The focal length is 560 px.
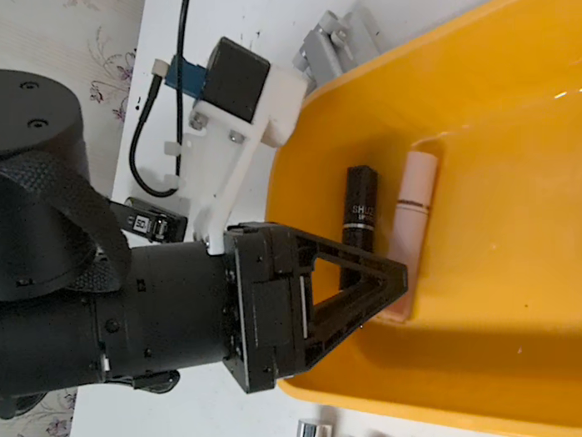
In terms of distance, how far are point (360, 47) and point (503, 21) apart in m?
0.161

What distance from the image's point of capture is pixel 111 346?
0.236 m

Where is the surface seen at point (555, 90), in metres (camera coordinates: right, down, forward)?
(0.132, -0.058, 0.276)

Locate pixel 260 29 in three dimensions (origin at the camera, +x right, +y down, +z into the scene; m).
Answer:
(-0.025, -0.157, 0.531)

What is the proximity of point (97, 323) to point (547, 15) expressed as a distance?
8.81 inches

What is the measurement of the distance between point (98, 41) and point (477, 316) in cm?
69.5

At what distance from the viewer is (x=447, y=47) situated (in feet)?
0.887

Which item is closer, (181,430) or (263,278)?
(263,278)

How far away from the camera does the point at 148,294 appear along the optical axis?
0.242 m

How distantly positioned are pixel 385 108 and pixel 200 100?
0.342 feet

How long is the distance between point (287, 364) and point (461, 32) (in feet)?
0.530

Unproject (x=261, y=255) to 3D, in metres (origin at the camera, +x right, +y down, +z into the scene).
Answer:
(-0.012, 0.016, 0.243)

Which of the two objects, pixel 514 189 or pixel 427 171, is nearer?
pixel 514 189

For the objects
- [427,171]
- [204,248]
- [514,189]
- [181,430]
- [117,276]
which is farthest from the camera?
[181,430]

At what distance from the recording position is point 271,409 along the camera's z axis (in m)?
0.405

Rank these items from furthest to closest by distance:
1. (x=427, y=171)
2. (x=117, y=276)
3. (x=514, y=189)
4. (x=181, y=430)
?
(x=181, y=430) → (x=427, y=171) → (x=514, y=189) → (x=117, y=276)

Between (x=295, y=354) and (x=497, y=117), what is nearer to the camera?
(x=295, y=354)

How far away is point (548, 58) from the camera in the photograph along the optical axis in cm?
26.0

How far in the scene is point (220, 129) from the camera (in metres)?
0.293

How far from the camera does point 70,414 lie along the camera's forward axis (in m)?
0.764

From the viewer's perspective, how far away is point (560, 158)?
0.270 m

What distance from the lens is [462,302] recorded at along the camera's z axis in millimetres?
295

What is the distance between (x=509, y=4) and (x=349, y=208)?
14.9 cm
